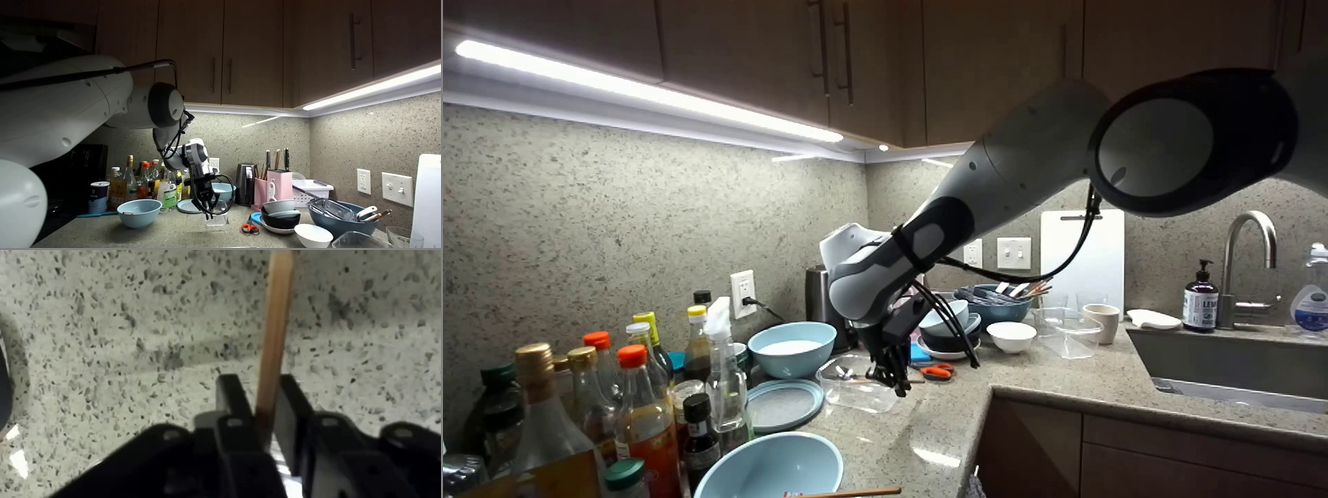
Of the surface at (184, 309) and the surface at (62, 495), the one farther from the camera is the surface at (184, 309).
The z-distance from the camera to the surface at (396, 338) is two hundred four millimetres.
Along the camera's viewing axis, the surface at (299, 292) is two hundred seven millimetres out.
